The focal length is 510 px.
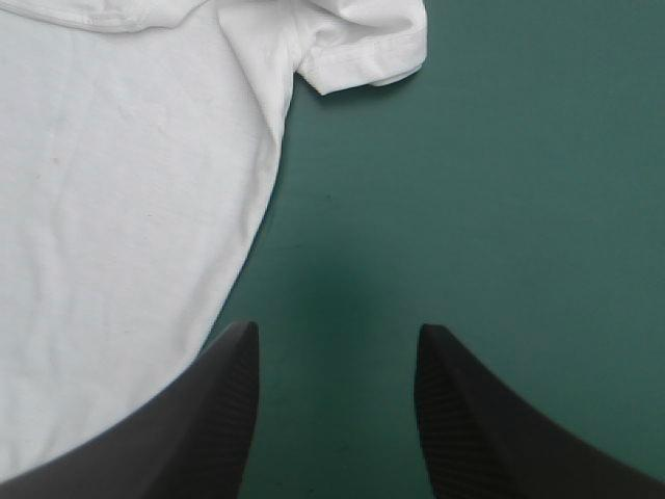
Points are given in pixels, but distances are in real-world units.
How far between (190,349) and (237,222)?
0.270 feet

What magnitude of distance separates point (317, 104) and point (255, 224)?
0.281 ft

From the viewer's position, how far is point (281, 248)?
1.054ft

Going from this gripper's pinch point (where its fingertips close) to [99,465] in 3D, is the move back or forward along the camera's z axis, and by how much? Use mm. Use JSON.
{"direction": "back", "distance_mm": 57}

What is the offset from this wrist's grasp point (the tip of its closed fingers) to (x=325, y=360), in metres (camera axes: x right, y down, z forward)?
(-0.005, 0.051, 0.194)

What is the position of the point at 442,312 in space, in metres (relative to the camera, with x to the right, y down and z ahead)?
(0.069, 0.054, 0.319)

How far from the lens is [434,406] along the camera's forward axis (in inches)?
4.05

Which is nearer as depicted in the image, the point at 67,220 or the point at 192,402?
the point at 192,402

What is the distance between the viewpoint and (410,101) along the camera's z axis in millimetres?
328

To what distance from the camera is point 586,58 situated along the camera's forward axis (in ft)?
1.082

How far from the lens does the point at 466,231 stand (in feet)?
1.059

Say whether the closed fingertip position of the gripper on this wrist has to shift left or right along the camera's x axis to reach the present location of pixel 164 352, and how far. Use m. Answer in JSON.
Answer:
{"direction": "left", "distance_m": 0.103}

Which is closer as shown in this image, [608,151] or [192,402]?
[192,402]

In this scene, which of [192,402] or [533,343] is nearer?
[192,402]

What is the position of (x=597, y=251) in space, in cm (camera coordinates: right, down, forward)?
(16.6, 1.6, 32.1)

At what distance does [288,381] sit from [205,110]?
175mm

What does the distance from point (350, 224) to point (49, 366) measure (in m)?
0.202

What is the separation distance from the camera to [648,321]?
0.318 meters

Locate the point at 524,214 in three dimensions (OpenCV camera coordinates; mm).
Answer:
(121, -7, 323)

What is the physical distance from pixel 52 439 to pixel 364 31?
30.3 cm

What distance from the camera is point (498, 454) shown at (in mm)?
70

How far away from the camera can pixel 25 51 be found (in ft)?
1.059

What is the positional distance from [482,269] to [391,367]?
3.27 inches

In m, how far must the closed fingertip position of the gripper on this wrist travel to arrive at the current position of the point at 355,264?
0.199

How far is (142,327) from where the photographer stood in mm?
316
